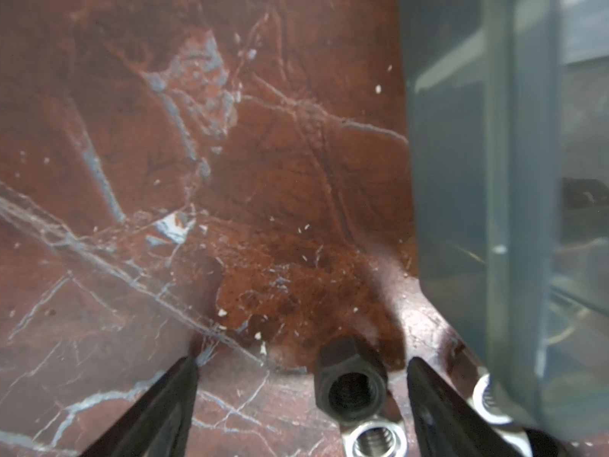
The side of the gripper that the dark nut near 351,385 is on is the right.
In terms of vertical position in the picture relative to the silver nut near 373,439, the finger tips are further up.
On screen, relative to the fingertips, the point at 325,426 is lower.
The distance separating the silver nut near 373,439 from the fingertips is 0.036 m.
